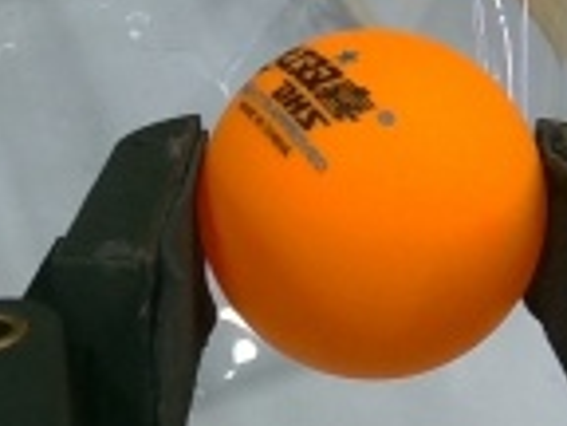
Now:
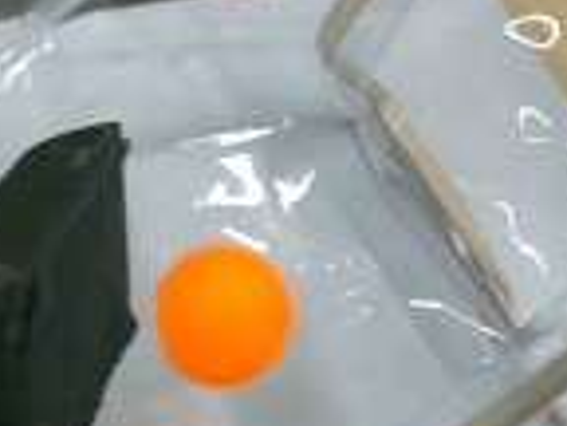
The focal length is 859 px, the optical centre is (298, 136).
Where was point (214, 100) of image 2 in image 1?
out of view
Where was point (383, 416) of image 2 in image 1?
hidden
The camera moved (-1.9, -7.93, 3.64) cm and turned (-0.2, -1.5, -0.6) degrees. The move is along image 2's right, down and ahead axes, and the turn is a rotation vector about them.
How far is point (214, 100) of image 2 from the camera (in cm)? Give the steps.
Same point in image 1: out of view, so can't triangulate
Depth by eye ~ 38.5 cm
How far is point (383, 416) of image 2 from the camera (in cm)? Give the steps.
Same point in image 1: hidden, so can't triangulate
Depth by eye ~ 31.6 cm
